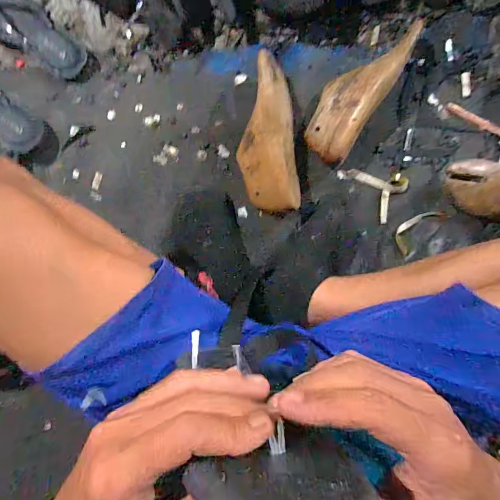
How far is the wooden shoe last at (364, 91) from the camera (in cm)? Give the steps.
Endpoints: (420, 18), (323, 162)
Physical size ~ 25.6 cm
Size in the image = sqrt((420 - 323)**2 + (162 - 18)**2) = 174 px
Focal length ~ 370 px
Distance = focal length * physical size / size in the image = 370 * 25.6 / 174 = 54.4 cm
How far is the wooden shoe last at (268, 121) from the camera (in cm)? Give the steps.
Endpoints: (261, 49), (276, 213)
Physical size ~ 24.6 cm
Size in the image = sqrt((276 - 261)**2 + (213 - 49)**2) = 165 px
Distance = focal length * physical size / size in the image = 370 * 24.6 / 165 = 55.2 cm
